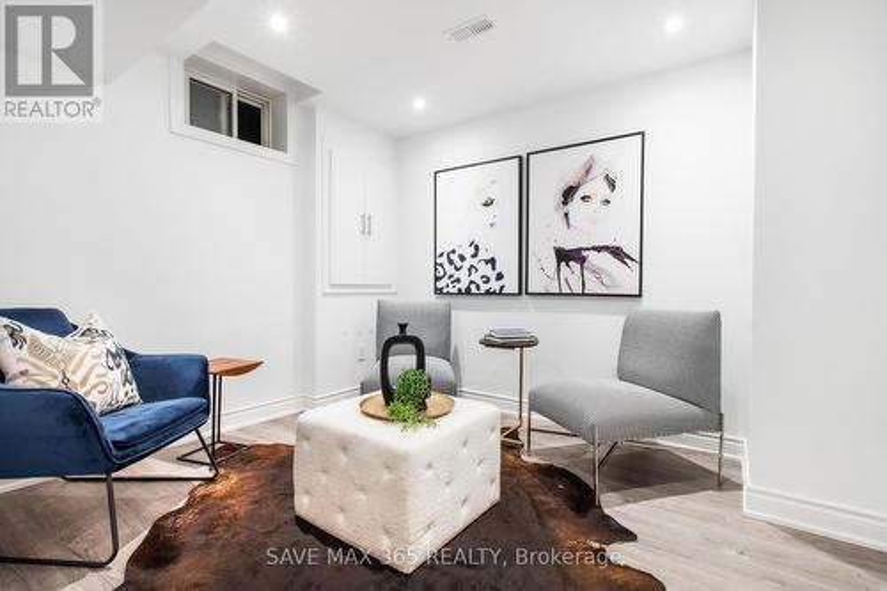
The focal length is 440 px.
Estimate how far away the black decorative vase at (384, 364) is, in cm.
193.5
